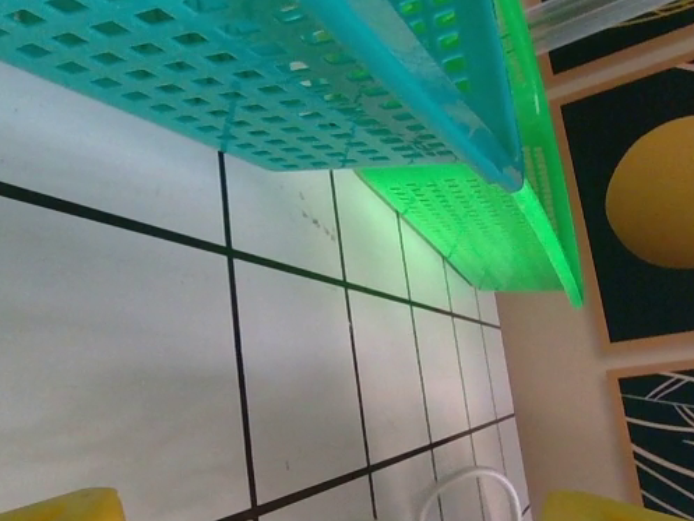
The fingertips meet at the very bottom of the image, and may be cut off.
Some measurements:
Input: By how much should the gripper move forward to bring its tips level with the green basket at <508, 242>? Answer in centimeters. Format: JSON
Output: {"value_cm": 31.1}
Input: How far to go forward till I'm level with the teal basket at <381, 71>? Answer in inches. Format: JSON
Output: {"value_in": 1.6}
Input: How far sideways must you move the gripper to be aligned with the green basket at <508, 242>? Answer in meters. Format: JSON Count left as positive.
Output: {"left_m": -0.132}
